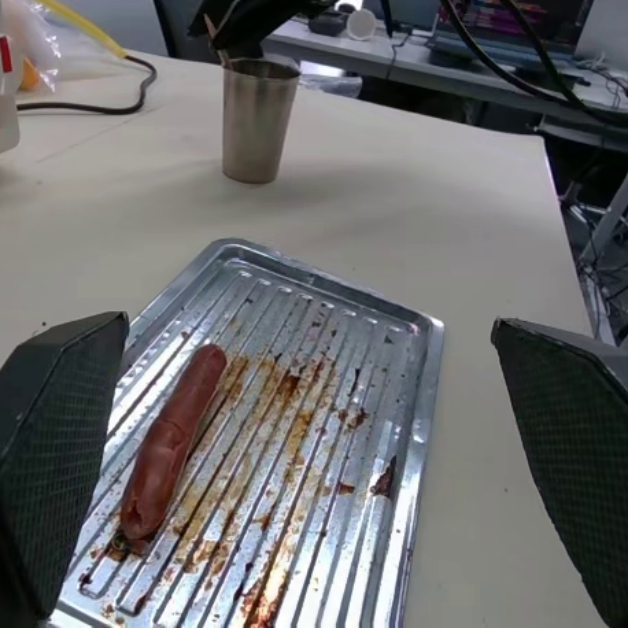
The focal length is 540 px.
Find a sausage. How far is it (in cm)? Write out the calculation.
Position in the image: (172, 436)
Opposite edges: (146, 436), (189, 454)
Apparent span = √((189 − 146)² + (454 − 436)²) = 47 px
Actual span ≈ 1.8 cm
Distance = focal length × actual span / apparent span = 540 × 1.8 / 47 = 20.7 cm
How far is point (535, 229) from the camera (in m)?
0.457
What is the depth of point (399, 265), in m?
0.369
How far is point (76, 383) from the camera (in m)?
0.077
